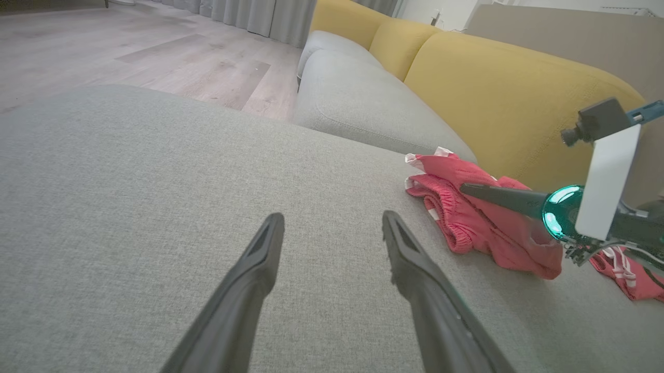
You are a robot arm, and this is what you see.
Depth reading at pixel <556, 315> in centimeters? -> 26.5 cm
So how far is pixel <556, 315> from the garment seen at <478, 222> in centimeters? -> 13.3 cm
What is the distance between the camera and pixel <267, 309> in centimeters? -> 17.9 cm
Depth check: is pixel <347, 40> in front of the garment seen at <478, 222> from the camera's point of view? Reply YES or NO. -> NO
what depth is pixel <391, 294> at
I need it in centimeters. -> 21.9 cm
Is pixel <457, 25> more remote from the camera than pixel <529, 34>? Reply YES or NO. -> YES
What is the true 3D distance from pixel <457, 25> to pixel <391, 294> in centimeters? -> 218.5 cm
